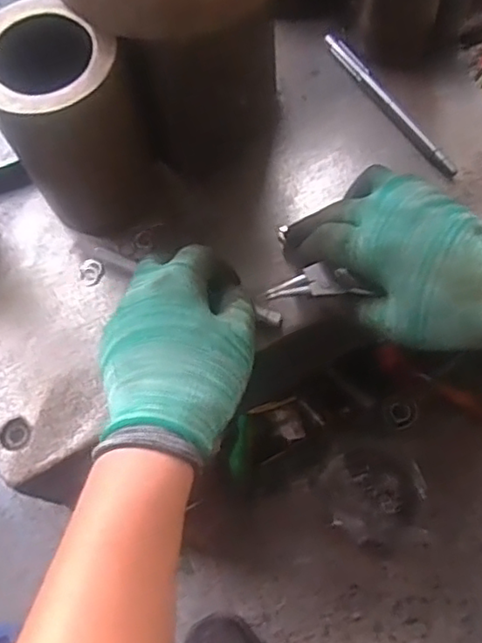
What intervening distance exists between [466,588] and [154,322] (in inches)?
24.64

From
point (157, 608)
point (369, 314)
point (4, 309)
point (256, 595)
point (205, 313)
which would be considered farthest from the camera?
point (256, 595)

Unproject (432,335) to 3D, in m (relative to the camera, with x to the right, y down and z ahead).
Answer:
(0.120, 0.009, 0.381)

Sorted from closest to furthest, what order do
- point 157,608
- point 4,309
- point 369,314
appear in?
point 157,608 < point 369,314 < point 4,309

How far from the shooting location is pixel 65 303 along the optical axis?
461mm

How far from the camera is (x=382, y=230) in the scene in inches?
15.05

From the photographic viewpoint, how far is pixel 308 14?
52.9 centimetres

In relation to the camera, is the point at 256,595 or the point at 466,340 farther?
the point at 256,595

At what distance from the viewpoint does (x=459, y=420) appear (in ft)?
2.750

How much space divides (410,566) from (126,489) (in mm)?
586

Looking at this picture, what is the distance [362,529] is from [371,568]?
73mm

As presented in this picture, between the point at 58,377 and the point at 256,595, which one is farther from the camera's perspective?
the point at 256,595

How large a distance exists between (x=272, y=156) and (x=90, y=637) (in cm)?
35.9

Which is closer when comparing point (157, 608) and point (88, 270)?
point (157, 608)

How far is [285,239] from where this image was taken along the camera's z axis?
45.9cm

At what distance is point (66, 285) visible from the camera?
1.529ft

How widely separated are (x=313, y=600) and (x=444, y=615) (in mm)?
166

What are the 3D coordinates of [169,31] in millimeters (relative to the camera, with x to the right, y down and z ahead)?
(-38, -157, 346)

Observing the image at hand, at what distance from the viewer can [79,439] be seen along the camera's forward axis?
42.0 centimetres

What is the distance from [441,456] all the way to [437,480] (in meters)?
0.033

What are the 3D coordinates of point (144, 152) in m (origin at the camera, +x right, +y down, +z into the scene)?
(-0.068, -0.119, 0.449)

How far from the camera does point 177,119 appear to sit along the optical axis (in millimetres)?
463

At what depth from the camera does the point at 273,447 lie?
81.3cm
